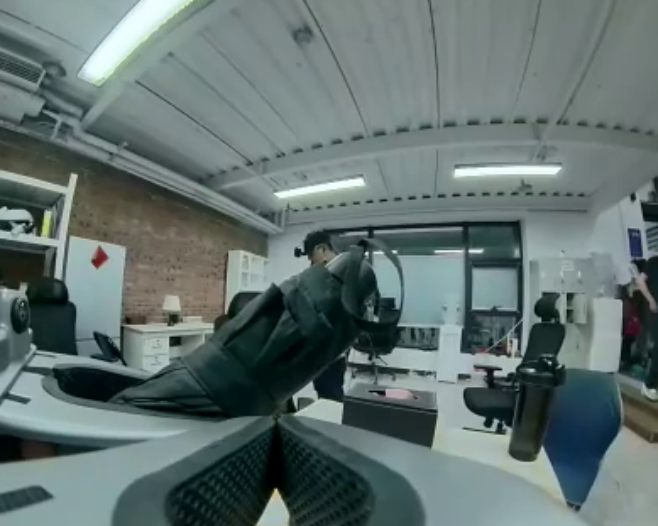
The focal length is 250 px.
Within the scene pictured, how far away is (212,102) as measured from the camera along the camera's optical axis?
6.889ft

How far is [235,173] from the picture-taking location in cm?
336.8

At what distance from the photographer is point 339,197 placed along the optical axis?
444.7cm

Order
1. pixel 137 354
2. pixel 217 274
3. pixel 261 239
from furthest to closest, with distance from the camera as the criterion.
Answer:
1. pixel 261 239
2. pixel 217 274
3. pixel 137 354

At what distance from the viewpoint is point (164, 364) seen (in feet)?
7.458

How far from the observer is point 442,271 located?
14.132 feet

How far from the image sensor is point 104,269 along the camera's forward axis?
169.0 cm

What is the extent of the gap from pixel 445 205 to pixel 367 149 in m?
2.126

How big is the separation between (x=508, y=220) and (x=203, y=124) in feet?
15.357

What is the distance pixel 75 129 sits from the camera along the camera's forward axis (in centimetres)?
158.8

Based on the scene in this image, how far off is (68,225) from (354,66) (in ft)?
10.066

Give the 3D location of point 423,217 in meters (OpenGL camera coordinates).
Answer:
(1.639, 0.795, -4.422)

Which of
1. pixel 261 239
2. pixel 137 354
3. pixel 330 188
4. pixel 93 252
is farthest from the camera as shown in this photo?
pixel 261 239

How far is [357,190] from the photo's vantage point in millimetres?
4173

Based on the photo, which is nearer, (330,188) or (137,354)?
(137,354)

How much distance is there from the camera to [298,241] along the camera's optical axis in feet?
16.342

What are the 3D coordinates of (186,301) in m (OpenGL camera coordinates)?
(-2.012, -0.533, -3.241)

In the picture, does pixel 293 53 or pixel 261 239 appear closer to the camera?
pixel 293 53

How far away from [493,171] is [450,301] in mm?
1987

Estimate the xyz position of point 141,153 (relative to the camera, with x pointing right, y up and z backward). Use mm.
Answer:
(-2367, 1523, -2684)

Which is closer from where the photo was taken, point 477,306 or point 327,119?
point 327,119

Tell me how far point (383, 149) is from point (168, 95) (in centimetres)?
220.2

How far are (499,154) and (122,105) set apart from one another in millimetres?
4179
